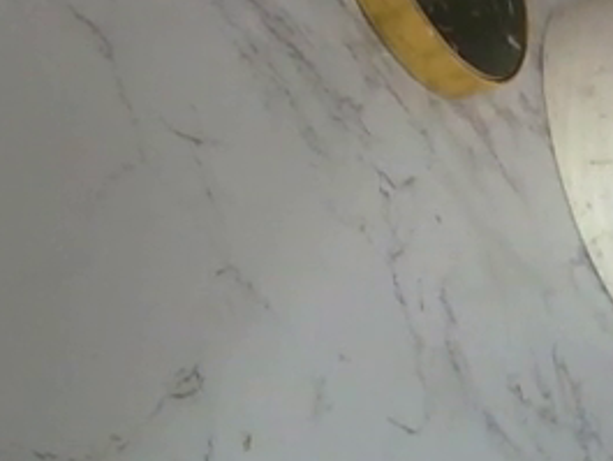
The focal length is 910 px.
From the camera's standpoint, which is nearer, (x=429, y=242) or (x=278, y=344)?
(x=278, y=344)

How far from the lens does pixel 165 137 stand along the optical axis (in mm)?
253

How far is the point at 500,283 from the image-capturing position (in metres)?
0.407

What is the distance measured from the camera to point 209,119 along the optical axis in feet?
0.888

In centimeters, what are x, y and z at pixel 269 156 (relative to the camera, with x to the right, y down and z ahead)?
(-1.2, -2.4, 29.1)

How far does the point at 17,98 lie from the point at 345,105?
0.490 feet

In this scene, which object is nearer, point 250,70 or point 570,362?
point 250,70

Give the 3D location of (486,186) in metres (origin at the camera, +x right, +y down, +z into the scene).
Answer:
(0.082, -0.020, 0.420)

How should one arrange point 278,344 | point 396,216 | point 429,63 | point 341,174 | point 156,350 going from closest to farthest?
point 156,350
point 278,344
point 341,174
point 396,216
point 429,63

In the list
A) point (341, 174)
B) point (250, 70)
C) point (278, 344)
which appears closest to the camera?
point (278, 344)

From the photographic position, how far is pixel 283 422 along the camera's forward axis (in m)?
0.266

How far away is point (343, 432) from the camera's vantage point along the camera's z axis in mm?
289

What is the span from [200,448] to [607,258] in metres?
0.326

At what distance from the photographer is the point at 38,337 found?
0.204 meters

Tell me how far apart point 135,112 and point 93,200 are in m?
0.033

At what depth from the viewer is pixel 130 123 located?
0.243 meters

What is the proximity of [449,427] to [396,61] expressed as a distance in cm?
14.8

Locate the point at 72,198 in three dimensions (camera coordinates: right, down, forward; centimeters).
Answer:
(-5.8, -0.8, 22.2)

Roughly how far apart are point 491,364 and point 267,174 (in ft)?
0.486

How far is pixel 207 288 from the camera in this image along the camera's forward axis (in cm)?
25.3

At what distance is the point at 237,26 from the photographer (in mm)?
294

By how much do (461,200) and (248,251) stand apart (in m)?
0.150

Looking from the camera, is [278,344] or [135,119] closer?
[135,119]
